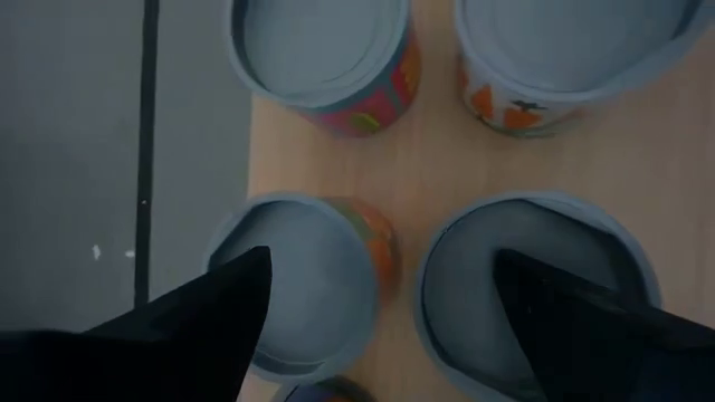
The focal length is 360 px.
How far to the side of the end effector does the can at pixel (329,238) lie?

Roughly 2 centimeters left.

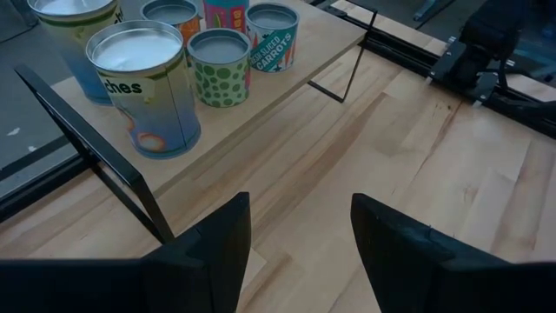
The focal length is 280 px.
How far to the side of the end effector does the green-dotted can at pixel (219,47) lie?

Roughly 7 centimeters left.

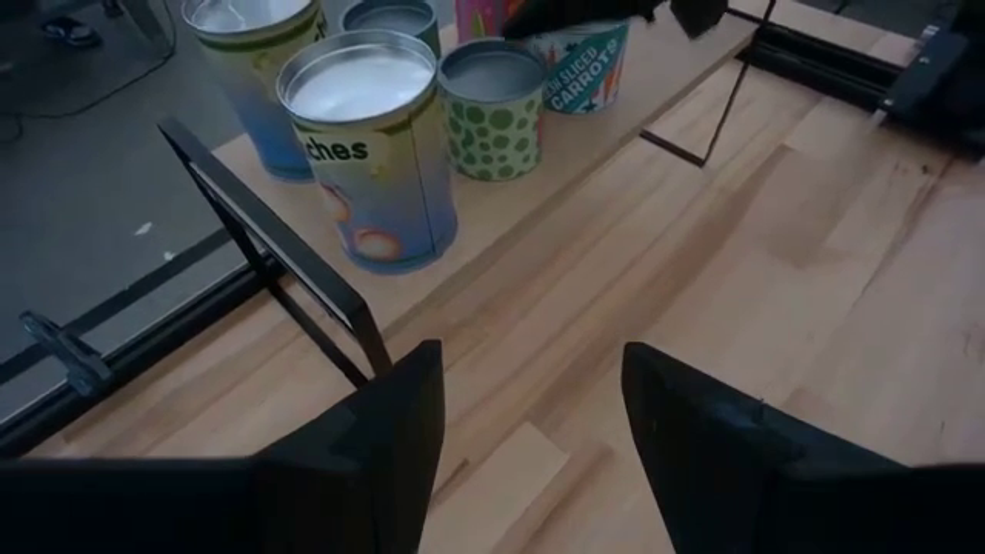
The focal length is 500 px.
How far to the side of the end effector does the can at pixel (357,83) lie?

Roughly 7 centimeters left.

